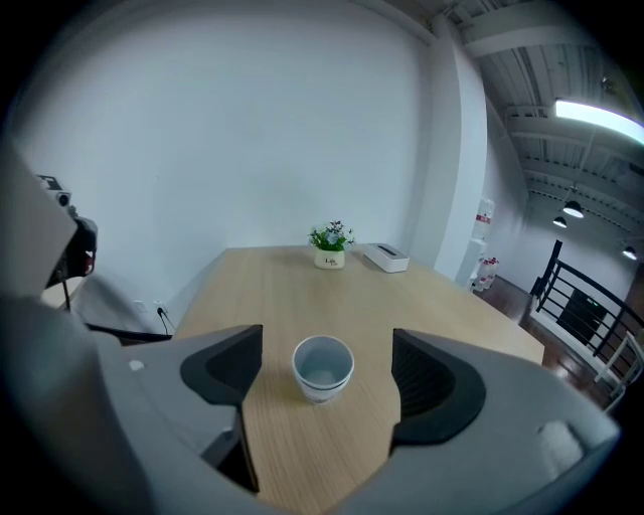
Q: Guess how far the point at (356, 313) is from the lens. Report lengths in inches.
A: 15.2
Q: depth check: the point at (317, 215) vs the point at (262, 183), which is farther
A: point at (317, 215)
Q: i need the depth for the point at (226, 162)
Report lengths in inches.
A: 23.1
